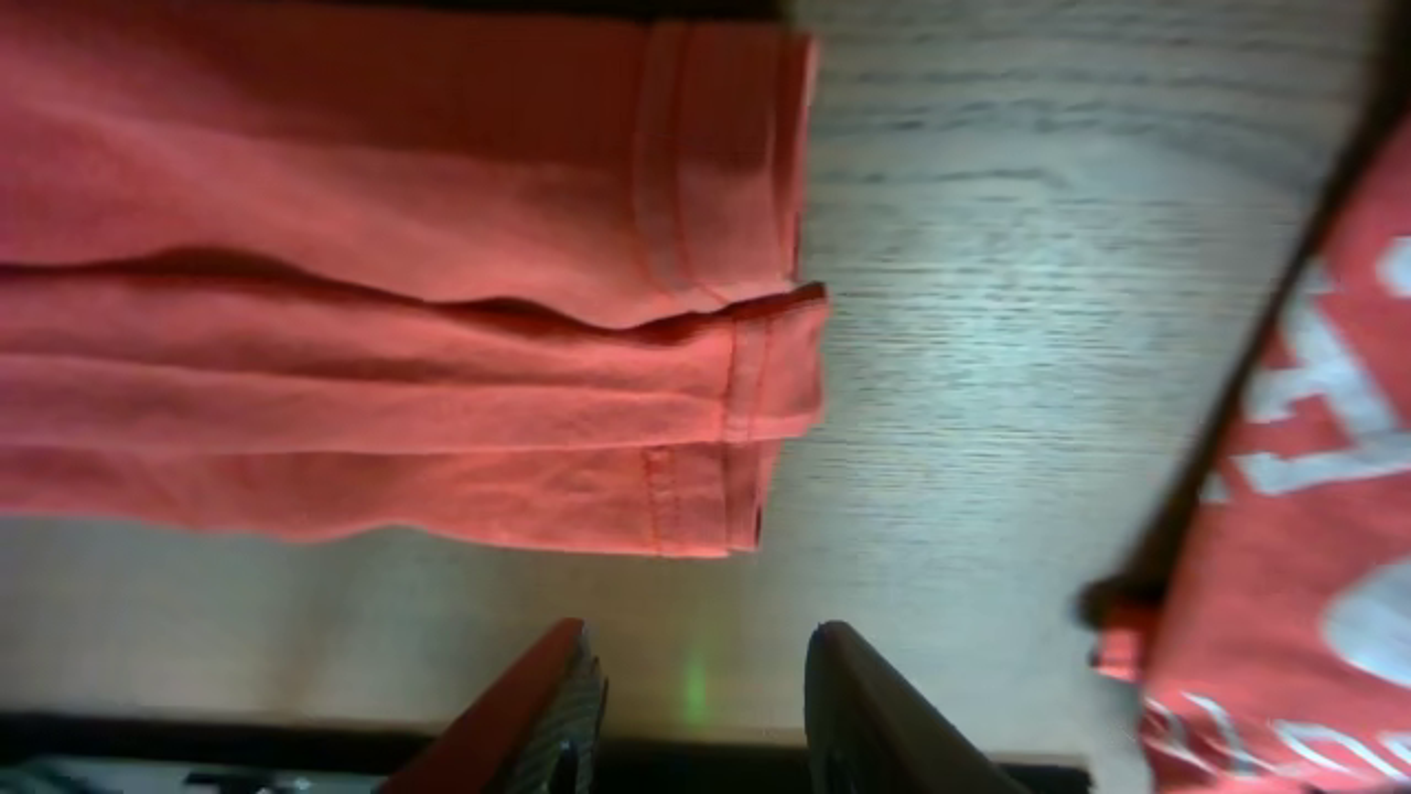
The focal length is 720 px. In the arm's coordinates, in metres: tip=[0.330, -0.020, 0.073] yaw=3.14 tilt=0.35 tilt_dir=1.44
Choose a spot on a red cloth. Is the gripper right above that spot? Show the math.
Red cloth: at (404, 296)
Spot straight below the gripper: (715, 350)
Gap right in the picture ~ -0.061 m
Gap up in the picture ~ 0.008 m
Picture right, in the arm's axes = (cos(yaw), sin(yaw)) = (cos(3.14), sin(3.14)) = (-1.000, 0.002)
Picture up, in the arm's axes = (-sin(yaw), cos(yaw)) = (-0.002, -1.000)
Move = gap right * picture right + gap up * picture up = -0.061 * (-1.000, 0.002) + 0.008 * (-0.002, -1.000) = (0.061, -0.008) m
Goal = tip + move = (0.330, -0.020) + (0.061, -0.008) = (0.391, -0.028) m
Length of the move = sqrt(0.061**2 + (-0.008)**2) = 0.062 m
Lined up (within 0.02 m)? 0.062 >= 0.02, so no
